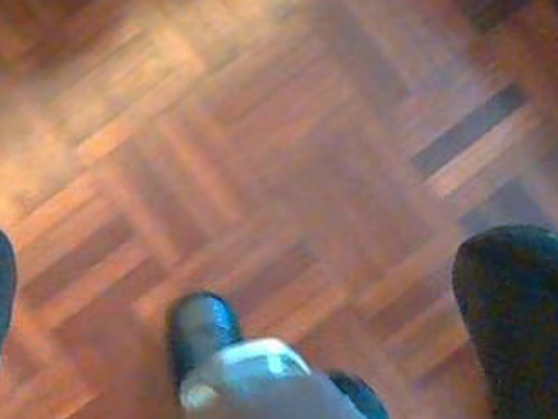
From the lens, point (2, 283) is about 3.6 inches away.
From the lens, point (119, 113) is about 24.9 inches away.
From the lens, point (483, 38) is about 26.8 inches away.
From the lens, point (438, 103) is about 26.5 inches away.
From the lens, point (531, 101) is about 27.0 inches away.
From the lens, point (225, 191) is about 25.4 inches away.
